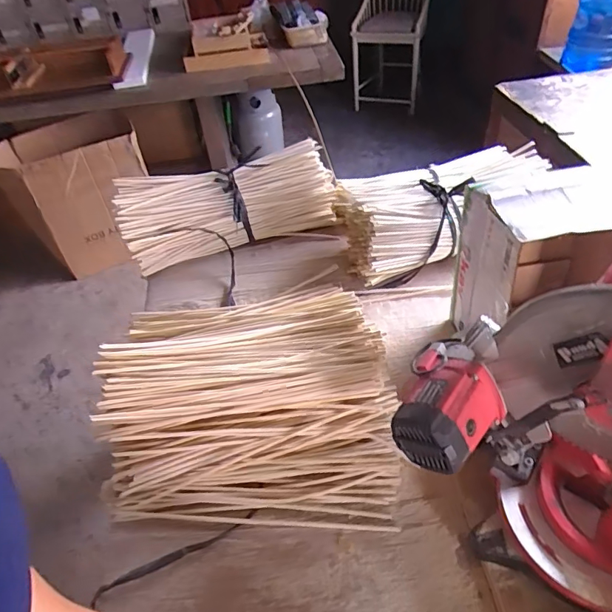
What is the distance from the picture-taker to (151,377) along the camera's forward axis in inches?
31.98

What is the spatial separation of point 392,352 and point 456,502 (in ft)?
1.051

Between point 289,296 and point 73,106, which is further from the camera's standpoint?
point 73,106

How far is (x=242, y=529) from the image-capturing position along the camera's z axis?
0.743 meters

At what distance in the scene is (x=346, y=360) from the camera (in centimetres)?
80.6

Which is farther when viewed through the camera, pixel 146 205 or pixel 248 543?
pixel 146 205

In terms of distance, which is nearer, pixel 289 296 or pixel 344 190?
pixel 289 296

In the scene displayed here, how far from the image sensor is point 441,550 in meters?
0.702

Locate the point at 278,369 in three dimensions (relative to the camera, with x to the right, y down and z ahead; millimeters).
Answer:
(-47, 108, 801)

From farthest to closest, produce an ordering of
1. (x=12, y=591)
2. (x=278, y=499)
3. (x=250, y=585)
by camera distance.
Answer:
1. (x=278, y=499)
2. (x=250, y=585)
3. (x=12, y=591)

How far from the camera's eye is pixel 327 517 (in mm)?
748

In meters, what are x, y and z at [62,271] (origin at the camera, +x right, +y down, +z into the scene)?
(-1.247, -0.176, 2.405)

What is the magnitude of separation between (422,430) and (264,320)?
454mm

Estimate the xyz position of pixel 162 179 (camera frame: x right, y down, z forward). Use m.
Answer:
(-0.357, -0.313, 1.167)

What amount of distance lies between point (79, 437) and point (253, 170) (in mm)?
1204

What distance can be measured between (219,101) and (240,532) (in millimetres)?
2151

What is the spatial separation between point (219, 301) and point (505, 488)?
71.4cm

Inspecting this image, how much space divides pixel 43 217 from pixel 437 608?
2078 millimetres

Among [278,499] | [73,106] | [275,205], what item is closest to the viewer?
[278,499]

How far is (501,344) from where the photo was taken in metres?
0.560

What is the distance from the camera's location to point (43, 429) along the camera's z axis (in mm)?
1757

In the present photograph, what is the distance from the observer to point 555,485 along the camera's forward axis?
0.657 m

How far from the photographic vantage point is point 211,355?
2.798ft
